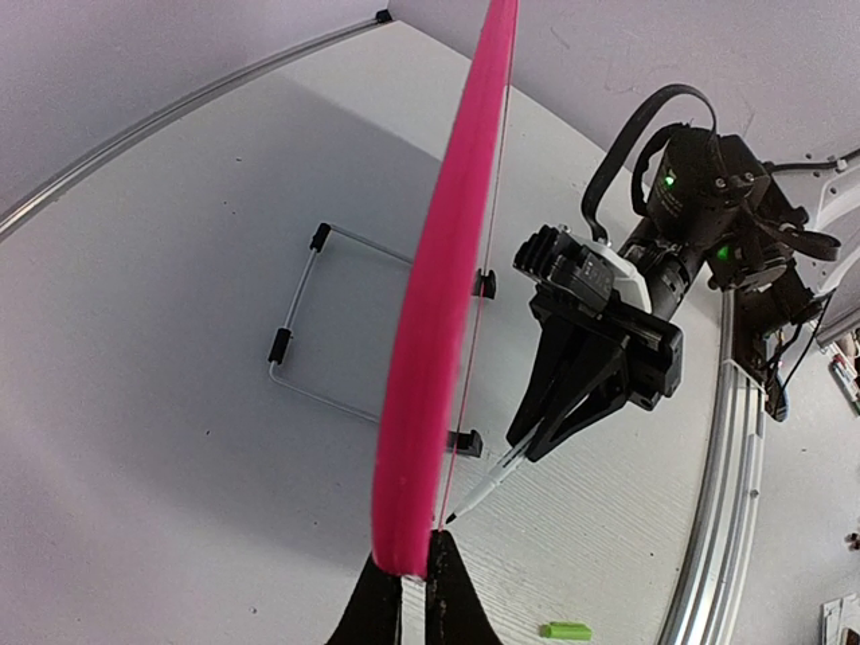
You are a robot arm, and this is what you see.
**Question:** Work out how far left or right the marker at <515, 456> is from the claw.
**Answer:** Close to 5.5 cm right.

**Question:** Given the gripper's current pointing direction, how far ahead of the fingertips is the marker at <515, 456>?
**Answer:** Approx. 13.1 cm.

